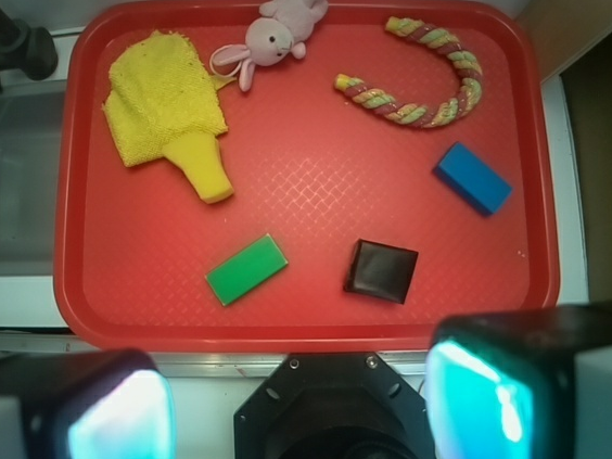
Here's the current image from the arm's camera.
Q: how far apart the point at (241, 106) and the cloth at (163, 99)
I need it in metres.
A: Approximately 0.063 m
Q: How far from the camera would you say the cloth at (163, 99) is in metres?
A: Approximately 0.283 m
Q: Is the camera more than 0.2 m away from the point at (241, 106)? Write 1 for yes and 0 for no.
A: 1
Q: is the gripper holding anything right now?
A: no, the gripper is open and doesn't seem to be holding anything.
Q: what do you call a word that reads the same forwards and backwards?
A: it's called a palindrome.
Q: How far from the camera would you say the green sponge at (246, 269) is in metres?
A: Approximately 0.277 m
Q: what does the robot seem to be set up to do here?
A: it looks set up to pick up or sort small objects on a red tray.
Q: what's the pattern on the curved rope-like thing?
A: twisted multicolored stripes
